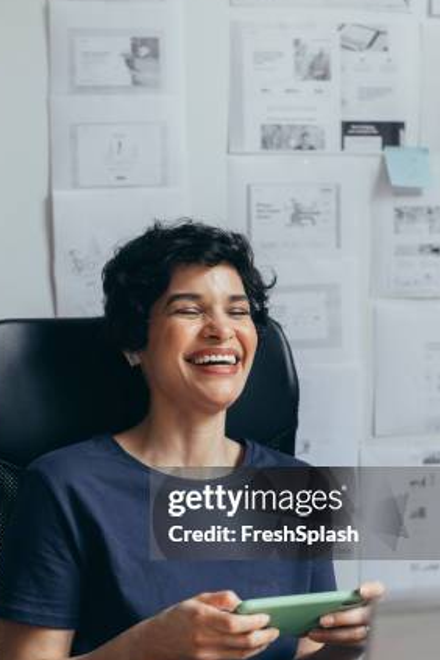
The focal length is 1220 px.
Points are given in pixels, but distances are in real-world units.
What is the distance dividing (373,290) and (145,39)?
23.8 inches

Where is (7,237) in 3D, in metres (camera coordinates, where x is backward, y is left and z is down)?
(-2.08, 0.36, -0.16)

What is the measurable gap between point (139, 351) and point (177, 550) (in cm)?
30

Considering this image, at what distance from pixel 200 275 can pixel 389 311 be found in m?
0.56

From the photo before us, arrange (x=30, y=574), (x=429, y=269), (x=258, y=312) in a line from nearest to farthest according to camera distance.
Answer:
(x=30, y=574) < (x=258, y=312) < (x=429, y=269)

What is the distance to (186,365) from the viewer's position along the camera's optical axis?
68.6 inches

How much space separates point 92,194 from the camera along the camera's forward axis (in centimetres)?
210

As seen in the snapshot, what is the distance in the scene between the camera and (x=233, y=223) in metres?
2.16

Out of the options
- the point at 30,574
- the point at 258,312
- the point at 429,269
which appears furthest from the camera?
the point at 429,269

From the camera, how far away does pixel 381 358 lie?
7.33 feet

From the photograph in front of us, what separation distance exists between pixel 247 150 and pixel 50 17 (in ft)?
1.33

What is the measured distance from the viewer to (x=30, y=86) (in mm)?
2074

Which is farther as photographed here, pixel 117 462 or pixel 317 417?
pixel 317 417

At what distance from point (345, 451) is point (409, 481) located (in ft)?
0.46

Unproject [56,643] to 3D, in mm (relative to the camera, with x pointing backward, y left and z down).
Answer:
(-1551, 208, 401)

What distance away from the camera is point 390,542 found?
7.47 feet

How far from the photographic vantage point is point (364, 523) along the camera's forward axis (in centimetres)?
226

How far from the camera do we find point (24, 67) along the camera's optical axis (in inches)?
81.5

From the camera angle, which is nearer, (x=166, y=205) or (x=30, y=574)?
(x=30, y=574)

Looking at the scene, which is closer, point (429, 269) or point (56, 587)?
point (56, 587)

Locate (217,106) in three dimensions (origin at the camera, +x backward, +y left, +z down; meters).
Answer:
(-2.15, 0.00, -0.39)

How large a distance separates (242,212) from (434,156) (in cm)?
38

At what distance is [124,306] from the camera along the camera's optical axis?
1.80m
